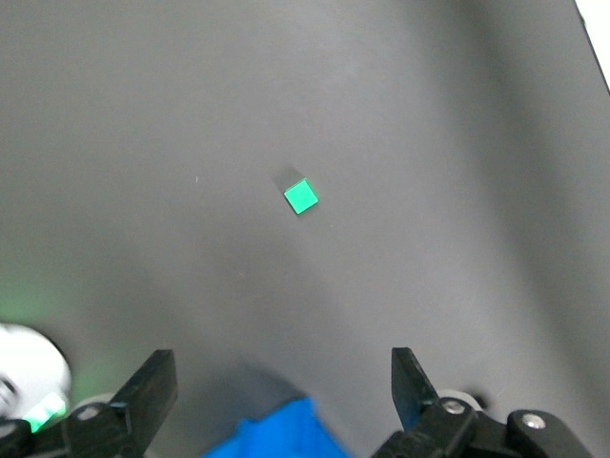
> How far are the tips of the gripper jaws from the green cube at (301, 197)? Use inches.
15.8
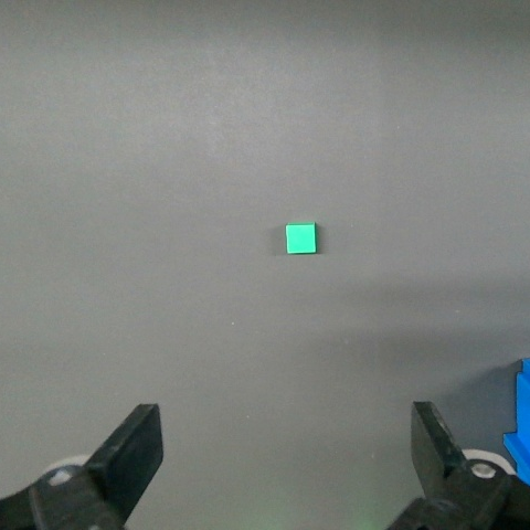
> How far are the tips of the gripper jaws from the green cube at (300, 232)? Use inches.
16.2
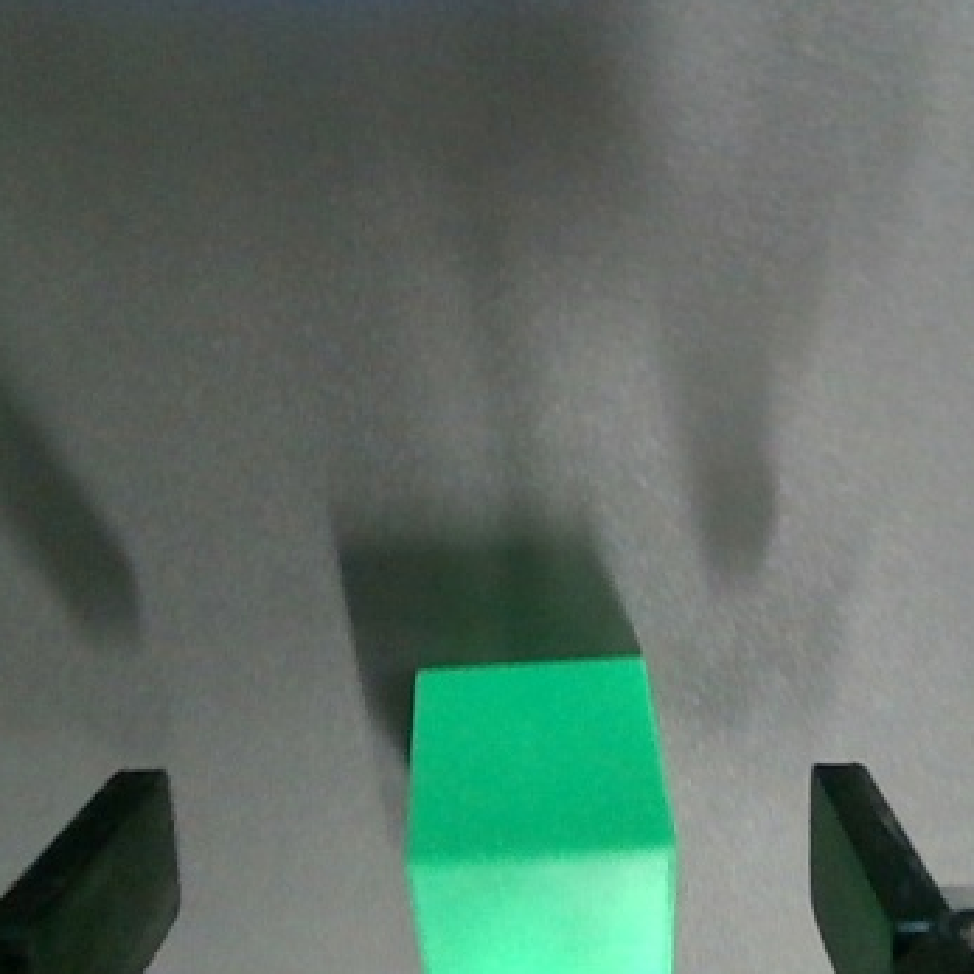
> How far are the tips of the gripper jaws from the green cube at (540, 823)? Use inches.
1.1
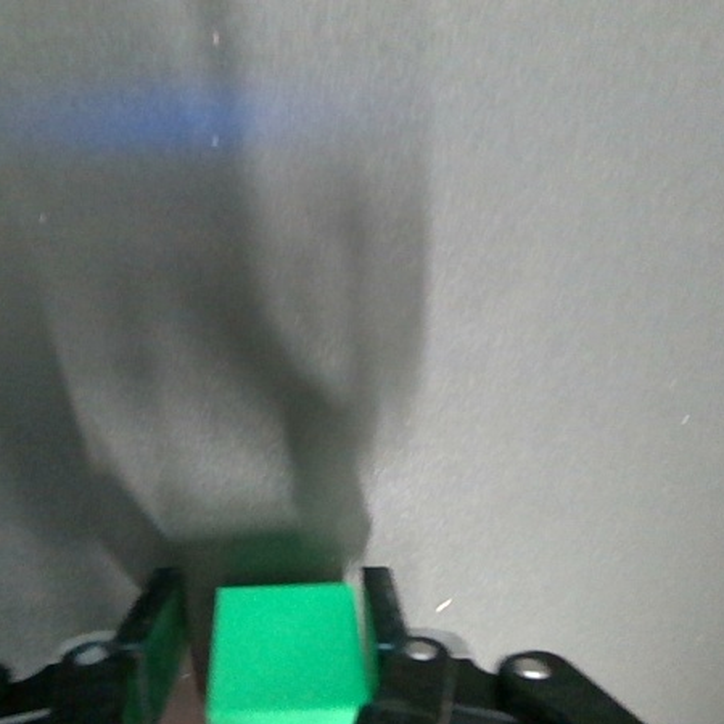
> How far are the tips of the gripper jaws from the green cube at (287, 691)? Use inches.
1.5
